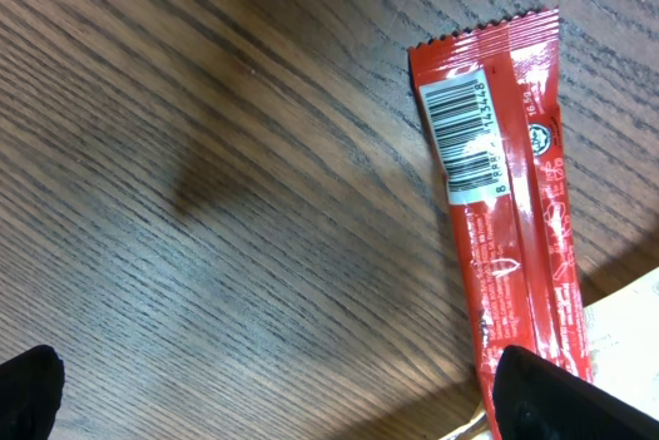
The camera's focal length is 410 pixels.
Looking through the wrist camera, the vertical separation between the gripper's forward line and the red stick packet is 62 mm up.
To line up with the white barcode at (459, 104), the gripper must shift right.
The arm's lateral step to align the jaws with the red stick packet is 54 mm to the right.
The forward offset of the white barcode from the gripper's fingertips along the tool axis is 36 mm.
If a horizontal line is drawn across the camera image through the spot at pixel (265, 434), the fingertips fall above it.
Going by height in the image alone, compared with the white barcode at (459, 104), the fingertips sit lower.
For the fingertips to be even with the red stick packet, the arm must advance 36 mm.
